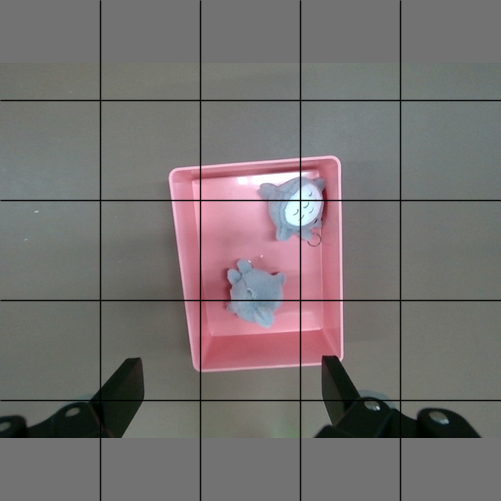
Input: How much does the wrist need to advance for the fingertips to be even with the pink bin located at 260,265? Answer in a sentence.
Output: The pink bin located at 260,265 is 0.389 meters ahead.
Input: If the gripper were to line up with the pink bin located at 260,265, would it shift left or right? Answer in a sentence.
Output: I'd say right.
